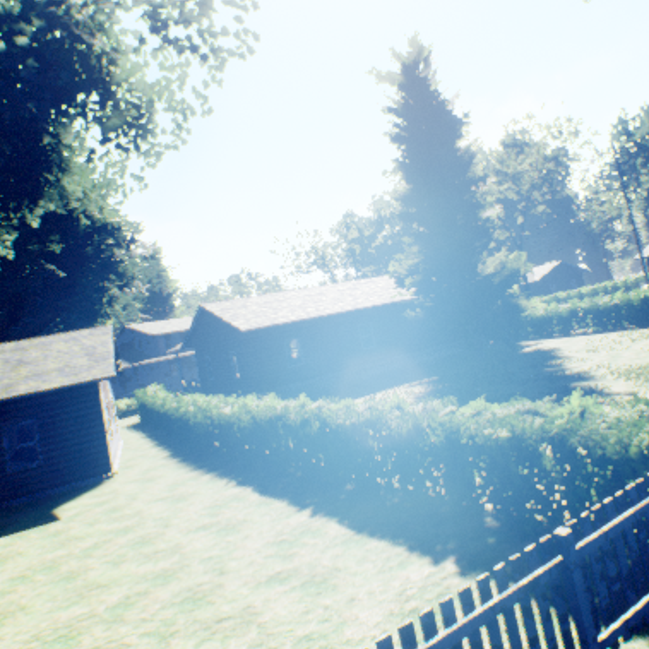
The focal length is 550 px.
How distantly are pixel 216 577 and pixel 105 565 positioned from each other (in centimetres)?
319

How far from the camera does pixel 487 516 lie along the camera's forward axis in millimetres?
9278

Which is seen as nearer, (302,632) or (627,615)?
(627,615)

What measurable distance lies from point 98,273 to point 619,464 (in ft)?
128

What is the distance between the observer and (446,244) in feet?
102

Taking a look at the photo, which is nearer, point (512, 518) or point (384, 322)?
point (512, 518)

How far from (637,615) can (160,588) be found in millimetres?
7349

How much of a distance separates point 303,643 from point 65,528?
1053 cm

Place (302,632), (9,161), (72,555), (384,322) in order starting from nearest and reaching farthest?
(302,632) < (72,555) < (9,161) < (384,322)

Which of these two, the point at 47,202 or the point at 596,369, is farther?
the point at 596,369

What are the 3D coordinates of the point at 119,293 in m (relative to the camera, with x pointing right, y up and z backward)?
(-14.87, 2.52, -41.76)

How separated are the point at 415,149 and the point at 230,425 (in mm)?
19610

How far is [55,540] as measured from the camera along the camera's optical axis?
564 inches

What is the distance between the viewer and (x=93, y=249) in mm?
39826

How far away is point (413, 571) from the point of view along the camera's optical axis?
803 centimetres

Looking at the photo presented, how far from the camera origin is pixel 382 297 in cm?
3475

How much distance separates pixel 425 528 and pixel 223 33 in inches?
602

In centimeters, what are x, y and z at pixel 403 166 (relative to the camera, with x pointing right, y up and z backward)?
(481, 949, -3160)

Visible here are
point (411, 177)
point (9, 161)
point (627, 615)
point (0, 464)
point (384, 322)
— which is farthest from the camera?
point (384, 322)

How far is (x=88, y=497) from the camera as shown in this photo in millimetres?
18543

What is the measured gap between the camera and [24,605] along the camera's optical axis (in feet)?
34.4

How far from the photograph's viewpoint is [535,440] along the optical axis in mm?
7497

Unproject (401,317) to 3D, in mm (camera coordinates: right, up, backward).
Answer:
(5156, 589, -35301)
